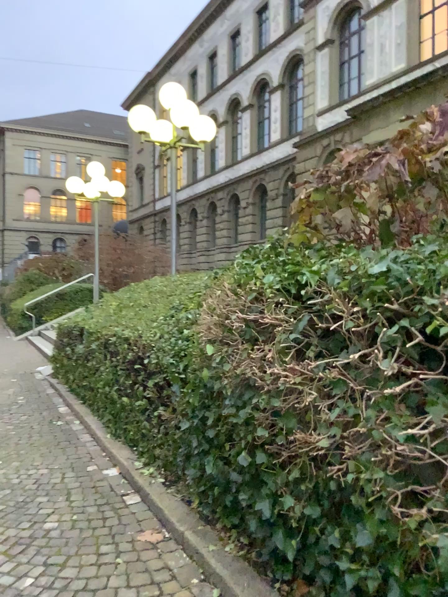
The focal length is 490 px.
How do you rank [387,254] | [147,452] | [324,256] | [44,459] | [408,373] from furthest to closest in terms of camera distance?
[44,459] > [147,452] > [324,256] > [387,254] > [408,373]

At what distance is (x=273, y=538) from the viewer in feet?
7.30

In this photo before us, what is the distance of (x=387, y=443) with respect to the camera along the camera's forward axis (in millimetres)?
1708

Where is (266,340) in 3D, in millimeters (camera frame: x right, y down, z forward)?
(228, 257, 2617)

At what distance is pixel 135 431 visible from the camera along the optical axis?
403 cm

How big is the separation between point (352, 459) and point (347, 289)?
2.16 ft

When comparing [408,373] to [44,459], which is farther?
[44,459]

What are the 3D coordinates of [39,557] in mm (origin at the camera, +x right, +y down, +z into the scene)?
(-979, 1418, 2637)

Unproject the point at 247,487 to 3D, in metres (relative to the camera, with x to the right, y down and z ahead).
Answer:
(0.12, 0.95, 2.39)

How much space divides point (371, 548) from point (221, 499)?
3.99 ft

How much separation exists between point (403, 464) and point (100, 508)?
2.24 metres

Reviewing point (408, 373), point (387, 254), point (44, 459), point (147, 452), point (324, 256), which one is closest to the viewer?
point (408, 373)

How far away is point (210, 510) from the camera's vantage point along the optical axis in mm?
2773

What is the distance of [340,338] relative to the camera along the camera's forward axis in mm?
2115

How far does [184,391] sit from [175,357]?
77 centimetres

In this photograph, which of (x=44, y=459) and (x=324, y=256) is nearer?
(x=324, y=256)

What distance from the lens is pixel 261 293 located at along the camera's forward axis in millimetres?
2666

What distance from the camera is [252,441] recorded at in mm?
2332

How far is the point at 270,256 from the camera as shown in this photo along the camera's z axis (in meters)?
2.88

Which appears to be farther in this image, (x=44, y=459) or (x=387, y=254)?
(x=44, y=459)

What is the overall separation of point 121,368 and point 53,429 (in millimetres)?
967

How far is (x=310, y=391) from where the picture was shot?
2.10 metres

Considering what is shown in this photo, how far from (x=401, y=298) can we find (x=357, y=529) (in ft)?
2.71
